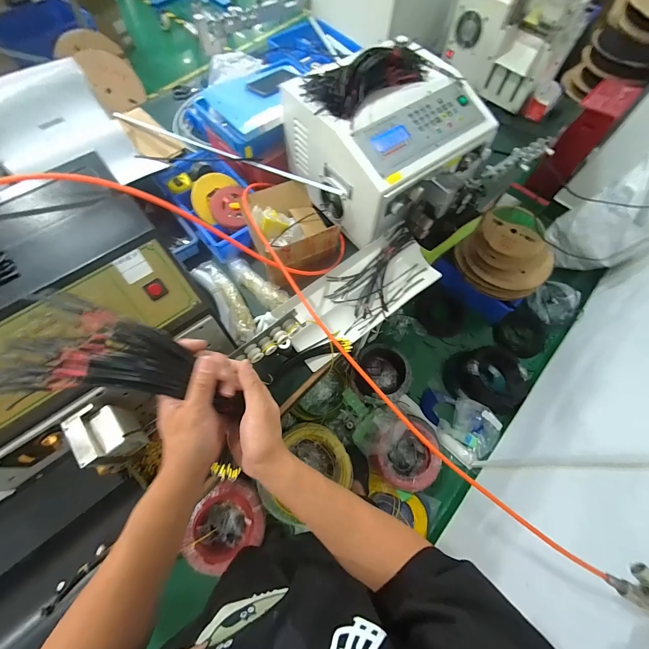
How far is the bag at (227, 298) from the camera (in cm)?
80.7
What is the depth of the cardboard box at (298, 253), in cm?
82.0
